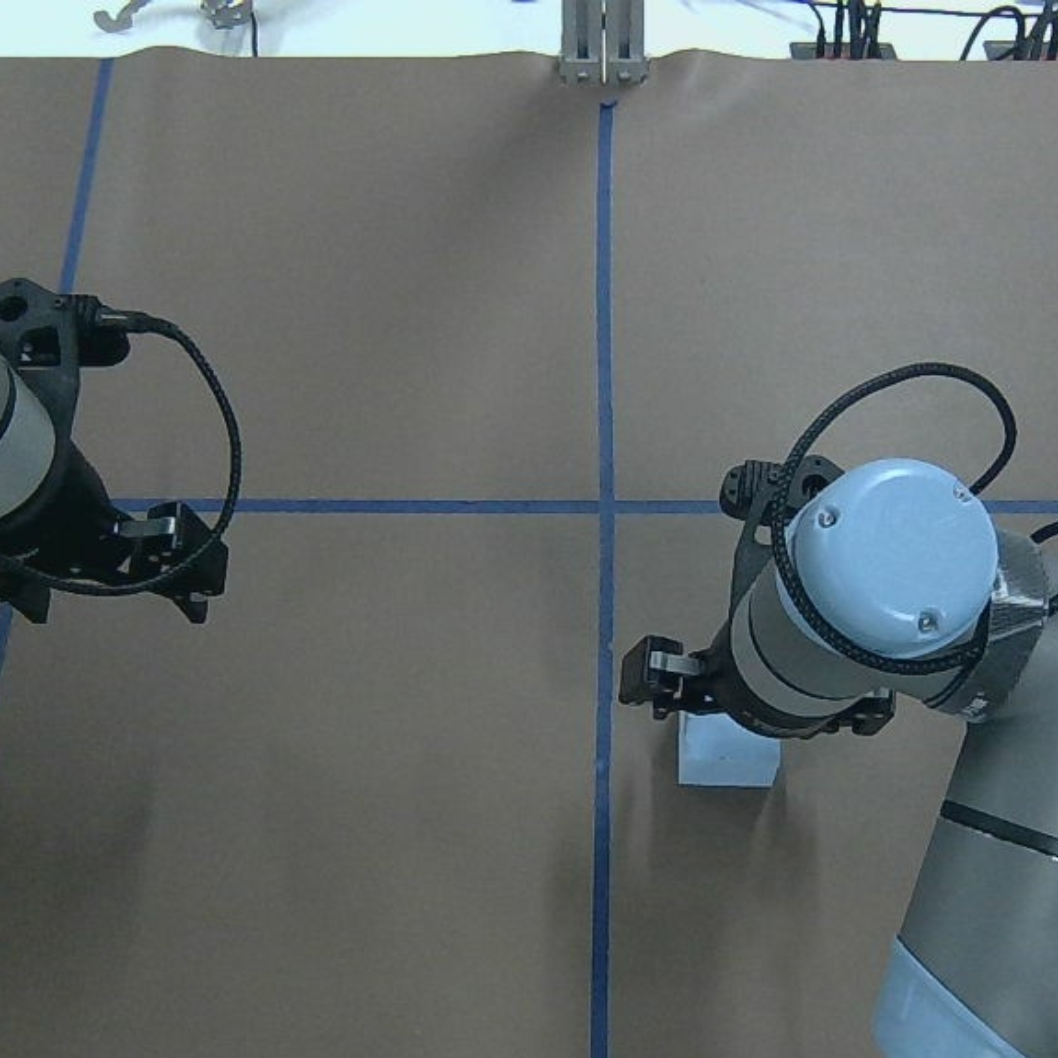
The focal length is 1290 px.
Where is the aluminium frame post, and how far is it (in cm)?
(602, 43), 99.1 cm
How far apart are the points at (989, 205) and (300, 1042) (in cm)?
77.9
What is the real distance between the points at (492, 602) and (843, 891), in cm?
30.0
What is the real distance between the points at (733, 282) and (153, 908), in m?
0.60
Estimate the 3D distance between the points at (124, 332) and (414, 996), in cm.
41.2
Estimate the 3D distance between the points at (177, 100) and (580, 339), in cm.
38.6
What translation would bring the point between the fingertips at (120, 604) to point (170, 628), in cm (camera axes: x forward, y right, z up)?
11.9, -1.4, -1.1
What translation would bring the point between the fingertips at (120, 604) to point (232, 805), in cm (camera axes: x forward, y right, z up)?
8.0, 4.0, -12.5
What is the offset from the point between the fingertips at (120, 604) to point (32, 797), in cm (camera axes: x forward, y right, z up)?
8.2, -8.9, -12.0
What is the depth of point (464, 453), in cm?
91.3
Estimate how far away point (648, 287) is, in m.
0.97
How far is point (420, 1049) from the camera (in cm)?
76.7
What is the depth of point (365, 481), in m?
0.90
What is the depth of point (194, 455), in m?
0.91
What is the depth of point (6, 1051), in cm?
76.4
